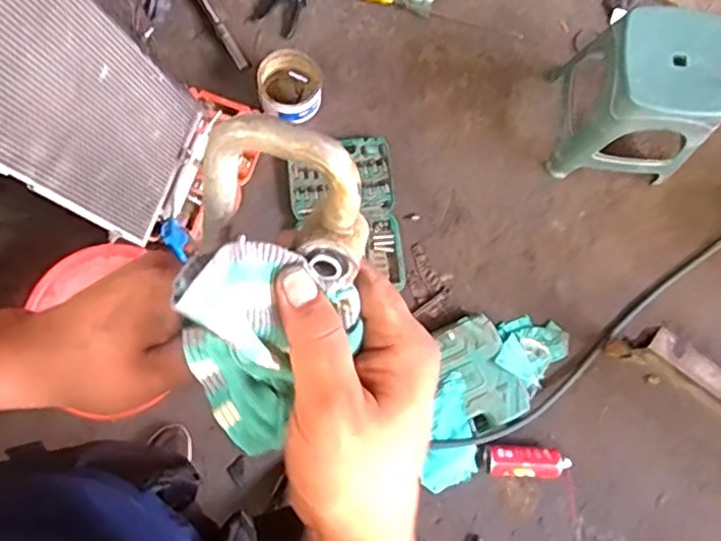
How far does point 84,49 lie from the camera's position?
1.129 meters

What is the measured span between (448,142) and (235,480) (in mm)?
970

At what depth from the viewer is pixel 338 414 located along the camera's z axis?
0.266 metres

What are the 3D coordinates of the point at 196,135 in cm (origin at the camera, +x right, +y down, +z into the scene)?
(-38.2, -31.3, 144.4)

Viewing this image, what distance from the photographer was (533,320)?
4.915ft

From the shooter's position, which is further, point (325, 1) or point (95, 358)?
point (325, 1)

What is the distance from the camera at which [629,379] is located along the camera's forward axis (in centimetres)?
147.7

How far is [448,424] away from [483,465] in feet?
0.414

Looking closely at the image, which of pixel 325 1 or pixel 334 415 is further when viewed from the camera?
pixel 325 1

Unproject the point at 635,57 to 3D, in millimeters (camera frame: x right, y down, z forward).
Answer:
(576, -446, 1316)

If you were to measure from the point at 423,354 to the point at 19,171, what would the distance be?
3.321 ft

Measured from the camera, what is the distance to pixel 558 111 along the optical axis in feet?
5.266

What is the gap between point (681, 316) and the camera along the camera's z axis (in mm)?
1515

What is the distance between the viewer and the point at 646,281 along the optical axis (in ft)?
5.049

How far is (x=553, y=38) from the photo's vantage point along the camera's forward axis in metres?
1.649

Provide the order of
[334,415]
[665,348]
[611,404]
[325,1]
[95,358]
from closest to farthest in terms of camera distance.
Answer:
[334,415], [95,358], [665,348], [611,404], [325,1]

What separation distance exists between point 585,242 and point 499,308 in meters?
0.282

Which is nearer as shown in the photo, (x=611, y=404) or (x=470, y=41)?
(x=611, y=404)

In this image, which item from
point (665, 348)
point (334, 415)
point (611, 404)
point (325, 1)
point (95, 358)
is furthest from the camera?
point (325, 1)

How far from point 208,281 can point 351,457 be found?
96mm

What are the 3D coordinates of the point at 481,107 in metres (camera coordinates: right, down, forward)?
(0.315, -0.423, 1.624)

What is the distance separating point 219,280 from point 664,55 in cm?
132.1

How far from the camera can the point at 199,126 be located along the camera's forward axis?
1449 mm
